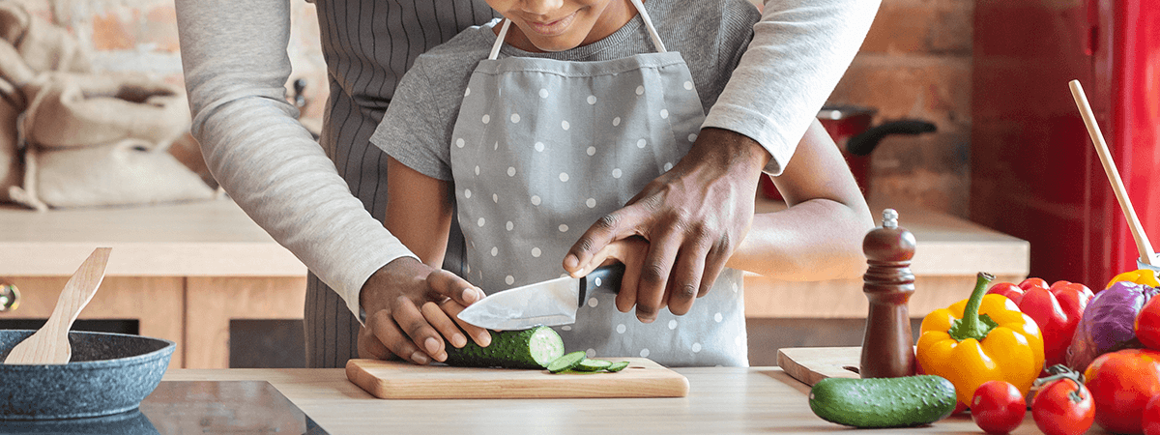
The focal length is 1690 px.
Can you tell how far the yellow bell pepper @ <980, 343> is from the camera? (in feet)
About 5.9 ft.

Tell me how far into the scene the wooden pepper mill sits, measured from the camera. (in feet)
About 5.9 ft.

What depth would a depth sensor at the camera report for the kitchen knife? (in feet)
About 6.4 ft.

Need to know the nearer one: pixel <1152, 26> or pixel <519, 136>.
Pixel <519, 136>.

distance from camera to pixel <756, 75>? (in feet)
About 6.4 ft.

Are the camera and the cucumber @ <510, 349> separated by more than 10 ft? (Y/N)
N.

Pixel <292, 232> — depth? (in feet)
About 6.7 ft.

